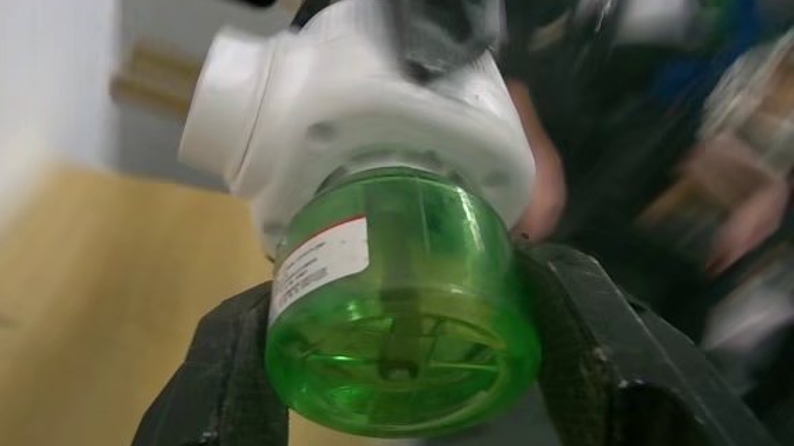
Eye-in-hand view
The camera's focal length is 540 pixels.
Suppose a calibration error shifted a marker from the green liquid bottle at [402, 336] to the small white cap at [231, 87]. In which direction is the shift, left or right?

left

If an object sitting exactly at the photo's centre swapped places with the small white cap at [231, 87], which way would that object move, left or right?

left

